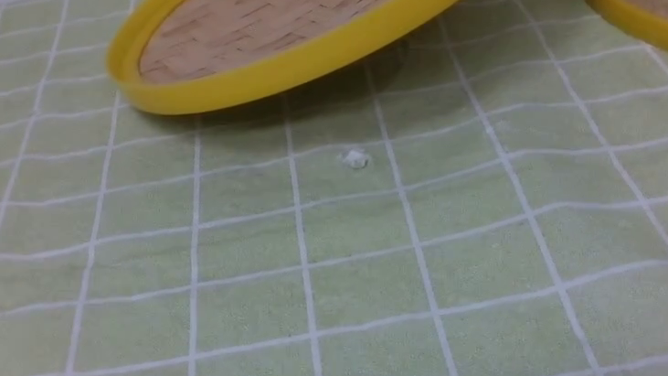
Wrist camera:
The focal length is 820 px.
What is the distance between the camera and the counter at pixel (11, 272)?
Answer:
369 mm
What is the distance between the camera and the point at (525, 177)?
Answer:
365 mm
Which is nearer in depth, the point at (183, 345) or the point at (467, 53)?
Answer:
the point at (183, 345)
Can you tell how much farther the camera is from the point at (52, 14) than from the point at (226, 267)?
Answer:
231 mm
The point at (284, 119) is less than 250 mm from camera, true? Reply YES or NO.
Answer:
NO
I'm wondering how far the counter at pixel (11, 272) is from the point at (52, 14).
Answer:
269 mm
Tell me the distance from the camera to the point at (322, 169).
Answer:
395 mm
